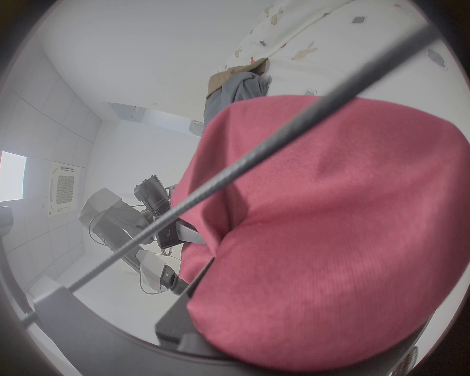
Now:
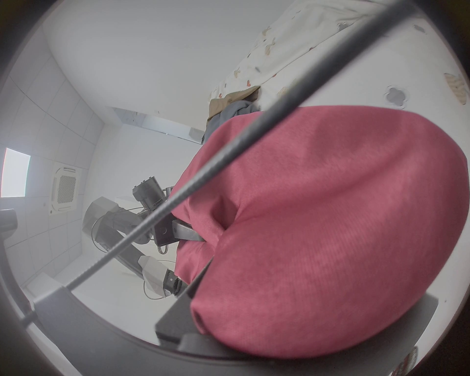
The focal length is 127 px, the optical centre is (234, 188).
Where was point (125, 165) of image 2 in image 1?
[124, 162]
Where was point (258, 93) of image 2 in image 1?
[265, 65]
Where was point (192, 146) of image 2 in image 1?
[192, 141]
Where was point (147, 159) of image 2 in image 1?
[147, 155]
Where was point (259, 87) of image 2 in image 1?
[266, 59]
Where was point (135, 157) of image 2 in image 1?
[135, 153]
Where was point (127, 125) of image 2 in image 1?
[125, 121]
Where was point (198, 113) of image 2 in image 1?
[198, 103]
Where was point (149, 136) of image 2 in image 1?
[148, 132]
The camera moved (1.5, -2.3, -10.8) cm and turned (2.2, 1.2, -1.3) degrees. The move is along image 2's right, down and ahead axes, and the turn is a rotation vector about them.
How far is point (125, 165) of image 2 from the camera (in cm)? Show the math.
In image 1: (124, 162)
Lens distortion: too large to triangulate
Depth ≈ 225.4 cm
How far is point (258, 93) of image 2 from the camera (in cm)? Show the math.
In image 1: (265, 65)
Lens distortion: too large to triangulate
Depth ≈ 50.0 cm
